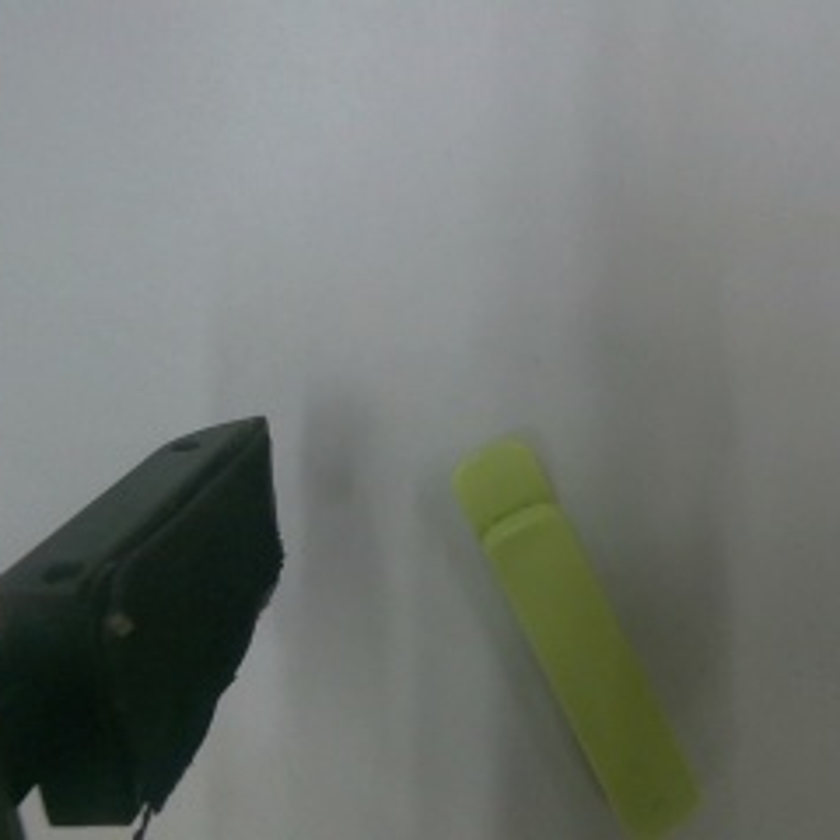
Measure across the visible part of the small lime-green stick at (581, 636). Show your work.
True size ≈ 1.3 cm
Edge pixels: (538, 658), (616, 620)
Size in the image = √((616 − 538)² + (658 − 620)²) = 87 px
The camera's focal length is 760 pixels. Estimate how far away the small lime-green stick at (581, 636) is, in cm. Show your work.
Depth = focal length × true size / size in the image = 760 × 1.3 / 87 = 11.4 cm
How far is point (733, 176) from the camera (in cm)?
13.0
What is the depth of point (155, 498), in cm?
7.2
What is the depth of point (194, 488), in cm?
7.5
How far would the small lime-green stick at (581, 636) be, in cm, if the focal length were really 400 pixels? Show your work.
Depth = focal length × true size / size in the image = 400 × 1.3 / 87 = 6.0 cm
